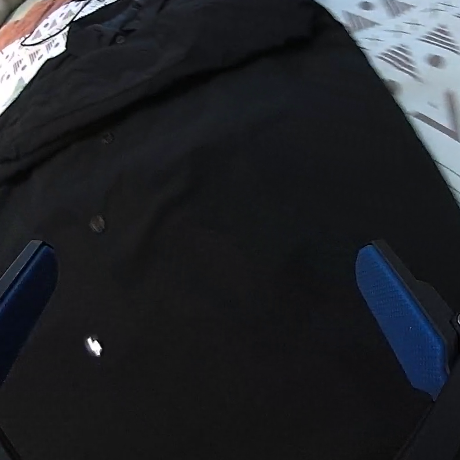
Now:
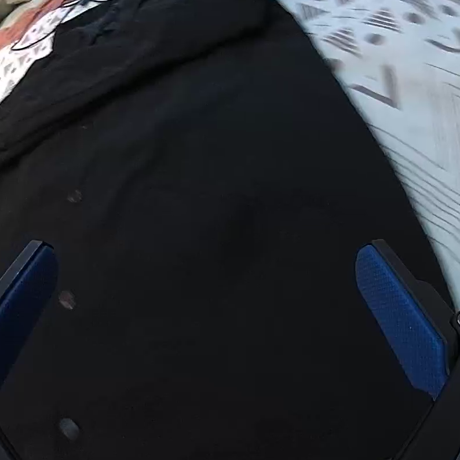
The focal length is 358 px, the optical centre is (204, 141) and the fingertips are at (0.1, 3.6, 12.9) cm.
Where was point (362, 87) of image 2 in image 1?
[424, 116]
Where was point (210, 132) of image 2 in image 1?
[257, 160]
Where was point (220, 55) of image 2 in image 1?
[263, 67]
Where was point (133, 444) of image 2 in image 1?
out of view
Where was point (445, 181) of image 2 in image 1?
out of view
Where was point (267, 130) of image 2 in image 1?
[325, 162]
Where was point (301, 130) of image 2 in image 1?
[364, 165]
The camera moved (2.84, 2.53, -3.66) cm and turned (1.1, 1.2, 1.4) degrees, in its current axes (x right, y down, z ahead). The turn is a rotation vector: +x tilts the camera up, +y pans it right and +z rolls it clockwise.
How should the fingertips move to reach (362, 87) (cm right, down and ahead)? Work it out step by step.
In image 1: (424, 116)
Lens distortion: too large to triangulate
Depth by eye ≈ 26.5 cm
Right of the camera ≈ 12.7 cm
Down from the camera ≈ -4.3 cm
Offset = (right, down, depth) - fingertips = (12.7, -4.3, 26.5) - (0.1, 3.6, 12.9) = (12.6, -7.9, 13.6) cm
Between the fingers? no
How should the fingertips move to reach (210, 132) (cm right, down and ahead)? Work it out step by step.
In image 1: (257, 160)
Lens distortion: small
Without the rotation = (257, 160) rotated by (-1.1, -1.2, -1.4) degrees = (250, 166)
Disparity in x = 250 - 210 = 40 px
Pixels from centre = 250 - 204 = 46 px
Depth = (focal length × move right - pixels from centre × move ahead) / disparity = (358 × 2.84 - 46 × (-3.66)) / 40 = (1016.72 - (-168.36)) / 40 = 1185.08 / 40 = 29.6 cm
Right of the camera = (x - centre x) × depth / focal length = (210 - 204) × 29.6 / 358 = 0.5 cm
Down from the camera = (y - centre y) × depth / focal length = (132 - 141) × 29.6 / 358 = -0.7 cm
Offset = (right, down, depth) - fingertips = (0.5, -0.7, 29.6) - (0.1, 3.6, 12.9) = (0.4, -4.3, 16.7) cm
Between the fingers? no
